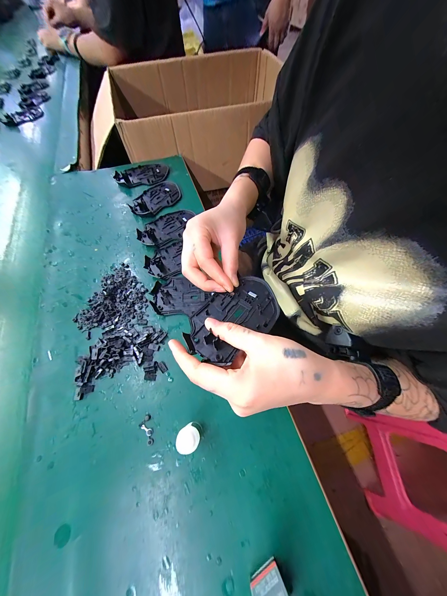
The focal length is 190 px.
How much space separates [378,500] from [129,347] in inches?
41.68

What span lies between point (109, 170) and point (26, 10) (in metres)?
1.795

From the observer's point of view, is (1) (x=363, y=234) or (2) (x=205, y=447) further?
(2) (x=205, y=447)

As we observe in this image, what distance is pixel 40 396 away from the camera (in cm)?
23.6

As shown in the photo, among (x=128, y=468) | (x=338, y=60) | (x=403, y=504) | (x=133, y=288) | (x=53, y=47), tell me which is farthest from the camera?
(x=53, y=47)

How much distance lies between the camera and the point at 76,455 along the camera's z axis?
0.210 meters

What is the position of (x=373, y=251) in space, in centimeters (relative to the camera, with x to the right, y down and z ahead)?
(14.2, -4.4, 18.1)

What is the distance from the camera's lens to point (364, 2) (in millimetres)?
142

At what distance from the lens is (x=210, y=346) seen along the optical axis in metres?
0.195

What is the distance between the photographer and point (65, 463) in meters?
0.207

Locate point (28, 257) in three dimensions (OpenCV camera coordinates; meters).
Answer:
(-0.339, -0.071, 0.331)

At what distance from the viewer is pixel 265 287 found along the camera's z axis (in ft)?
0.751

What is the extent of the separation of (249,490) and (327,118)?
0.389 meters

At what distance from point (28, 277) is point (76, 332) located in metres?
0.152

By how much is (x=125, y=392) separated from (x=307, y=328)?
0.294 meters

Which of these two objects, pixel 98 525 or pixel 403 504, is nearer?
pixel 98 525

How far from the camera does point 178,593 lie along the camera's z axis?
0.167m

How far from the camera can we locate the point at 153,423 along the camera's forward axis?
225 millimetres

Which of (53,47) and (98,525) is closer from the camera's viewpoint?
(98,525)

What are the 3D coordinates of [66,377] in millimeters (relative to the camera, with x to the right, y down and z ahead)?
(-201, 101, 244)

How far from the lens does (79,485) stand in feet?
0.652

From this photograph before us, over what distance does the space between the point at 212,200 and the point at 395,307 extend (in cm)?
61.0

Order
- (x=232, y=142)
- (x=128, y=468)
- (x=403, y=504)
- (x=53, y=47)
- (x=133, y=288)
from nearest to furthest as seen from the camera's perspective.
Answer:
1. (x=128, y=468)
2. (x=133, y=288)
3. (x=232, y=142)
4. (x=403, y=504)
5. (x=53, y=47)
